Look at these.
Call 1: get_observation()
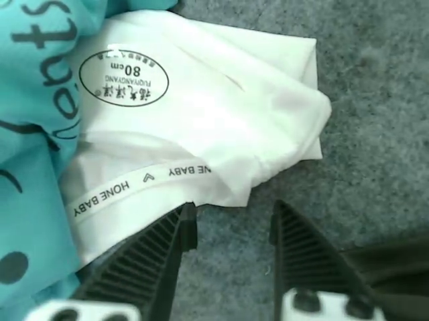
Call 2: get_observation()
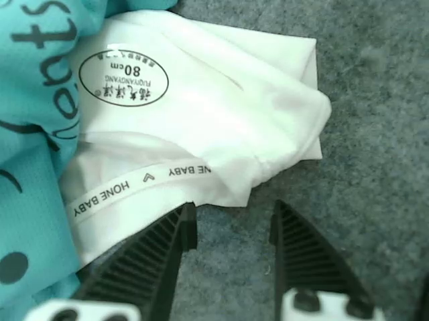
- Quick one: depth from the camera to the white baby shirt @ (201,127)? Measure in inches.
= 4.7
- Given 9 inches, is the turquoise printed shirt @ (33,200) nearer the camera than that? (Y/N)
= Y.
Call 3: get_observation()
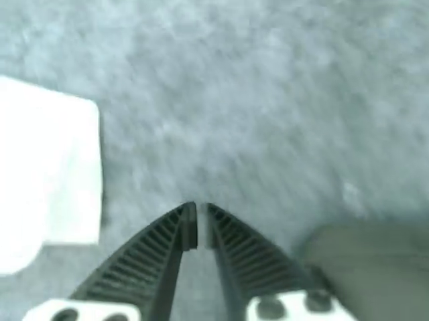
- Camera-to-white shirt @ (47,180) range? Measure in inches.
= 4.0
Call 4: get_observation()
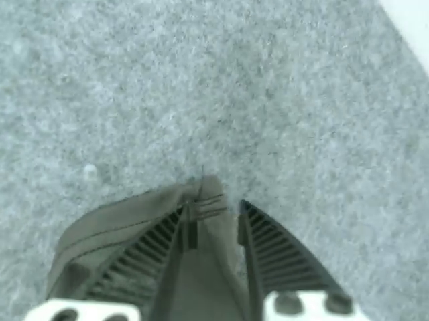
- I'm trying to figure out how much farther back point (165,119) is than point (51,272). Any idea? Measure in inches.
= 0.9
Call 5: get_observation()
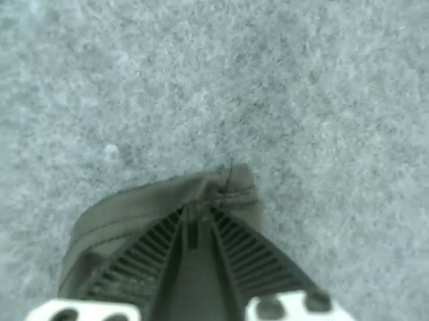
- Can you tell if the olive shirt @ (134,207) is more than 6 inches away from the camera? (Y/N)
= N.
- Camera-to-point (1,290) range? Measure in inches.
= 4.4
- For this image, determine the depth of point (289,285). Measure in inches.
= 3.2
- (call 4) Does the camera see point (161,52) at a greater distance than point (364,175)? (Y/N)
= N.
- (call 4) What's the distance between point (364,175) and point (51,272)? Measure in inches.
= 7.5
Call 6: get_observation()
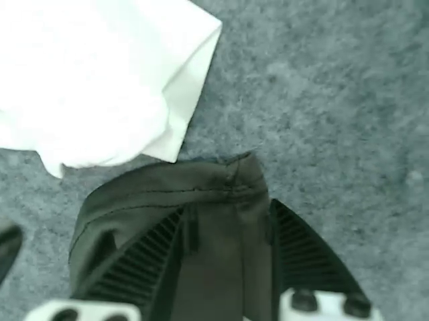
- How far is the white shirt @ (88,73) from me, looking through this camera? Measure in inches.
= 3.6
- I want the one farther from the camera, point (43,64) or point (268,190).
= point (268,190)
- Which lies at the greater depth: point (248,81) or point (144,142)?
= point (248,81)
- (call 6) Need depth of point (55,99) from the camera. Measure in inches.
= 3.7
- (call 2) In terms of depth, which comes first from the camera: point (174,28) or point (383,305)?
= point (174,28)
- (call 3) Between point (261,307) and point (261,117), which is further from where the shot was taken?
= point (261,117)
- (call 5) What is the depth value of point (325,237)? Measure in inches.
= 6.6
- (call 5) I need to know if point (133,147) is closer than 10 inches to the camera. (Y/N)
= Y.
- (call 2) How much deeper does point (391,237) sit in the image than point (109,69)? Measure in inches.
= 1.6
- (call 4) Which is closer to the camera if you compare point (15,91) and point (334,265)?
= point (15,91)
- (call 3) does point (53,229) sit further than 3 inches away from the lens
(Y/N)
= Y.
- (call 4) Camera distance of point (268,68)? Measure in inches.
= 6.7
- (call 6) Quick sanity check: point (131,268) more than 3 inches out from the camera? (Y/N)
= Y.
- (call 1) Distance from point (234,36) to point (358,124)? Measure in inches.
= 2.9
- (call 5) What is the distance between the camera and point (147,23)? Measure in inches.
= 4.7
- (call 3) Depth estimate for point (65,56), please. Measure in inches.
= 4.0
